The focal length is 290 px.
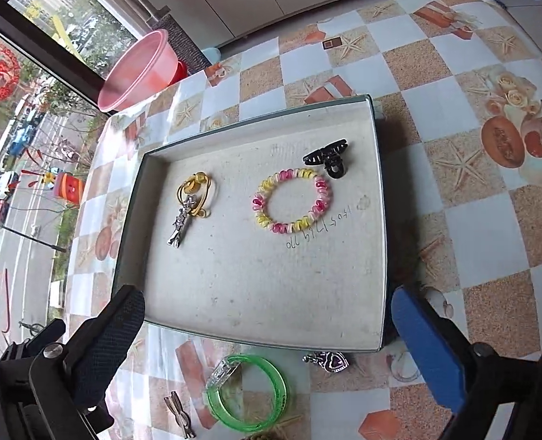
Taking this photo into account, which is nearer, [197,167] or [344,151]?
[344,151]

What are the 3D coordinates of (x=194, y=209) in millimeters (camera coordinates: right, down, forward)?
(-84, -11, 316)

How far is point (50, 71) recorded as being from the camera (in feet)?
2.710

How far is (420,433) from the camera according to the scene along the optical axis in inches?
6.21

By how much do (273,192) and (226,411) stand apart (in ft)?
0.712

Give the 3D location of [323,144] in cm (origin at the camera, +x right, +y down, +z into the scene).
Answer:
(5.2, -7.4, 27.8)

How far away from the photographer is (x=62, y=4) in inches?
32.33

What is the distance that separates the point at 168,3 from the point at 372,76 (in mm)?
1306

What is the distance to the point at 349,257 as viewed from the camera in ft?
0.759

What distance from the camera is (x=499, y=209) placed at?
0.603 ft

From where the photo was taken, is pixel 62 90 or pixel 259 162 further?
pixel 62 90

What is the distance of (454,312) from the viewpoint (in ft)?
0.593

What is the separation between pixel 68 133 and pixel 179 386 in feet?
3.902

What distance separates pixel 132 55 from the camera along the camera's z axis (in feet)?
3.297

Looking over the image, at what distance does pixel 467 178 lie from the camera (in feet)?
0.671

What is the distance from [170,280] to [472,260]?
29.6cm

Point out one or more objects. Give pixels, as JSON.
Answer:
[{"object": "green bangle", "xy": [247, 393]}, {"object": "tray", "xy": [375, 336]}]

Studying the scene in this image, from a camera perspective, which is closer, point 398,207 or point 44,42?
point 398,207
